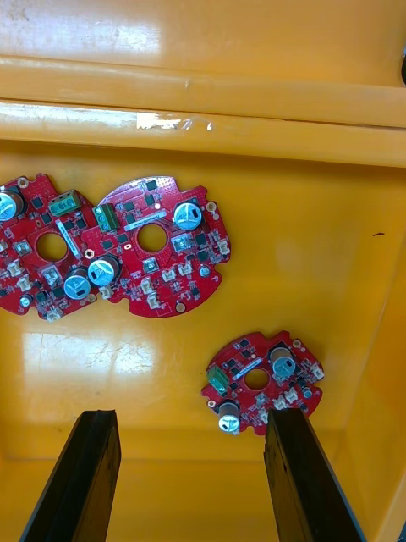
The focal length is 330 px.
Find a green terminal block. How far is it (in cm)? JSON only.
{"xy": [68, 201], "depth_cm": 19.6}
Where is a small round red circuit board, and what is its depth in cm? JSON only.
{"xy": [283, 371], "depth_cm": 23.5}
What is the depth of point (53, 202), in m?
0.196
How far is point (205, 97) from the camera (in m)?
0.134
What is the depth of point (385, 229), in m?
0.225
